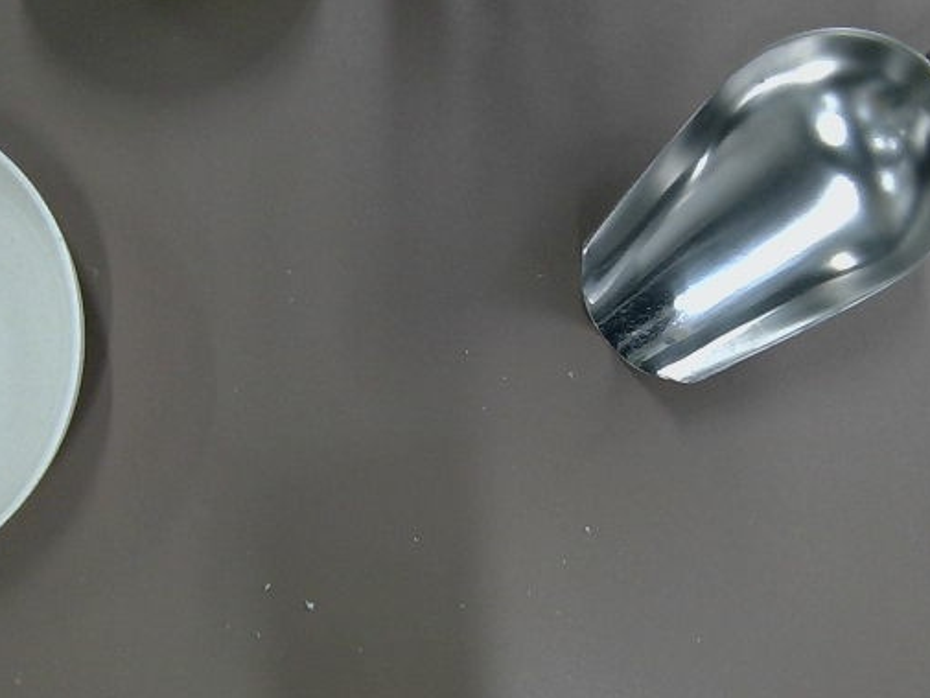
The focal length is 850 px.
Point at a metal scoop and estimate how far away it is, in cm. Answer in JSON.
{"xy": [778, 232], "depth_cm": 31.9}
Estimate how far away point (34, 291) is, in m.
0.362
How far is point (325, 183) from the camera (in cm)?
36.0
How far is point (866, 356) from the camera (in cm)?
34.0
